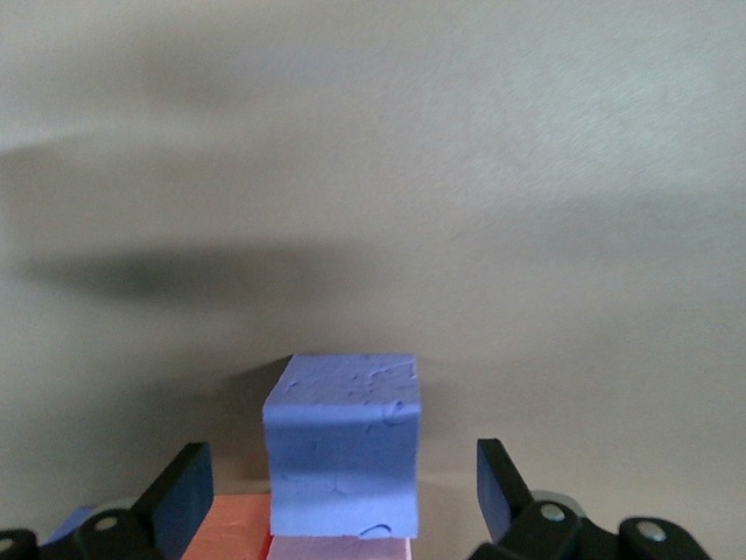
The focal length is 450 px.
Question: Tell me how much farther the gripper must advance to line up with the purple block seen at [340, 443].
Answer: 0.3 inches.

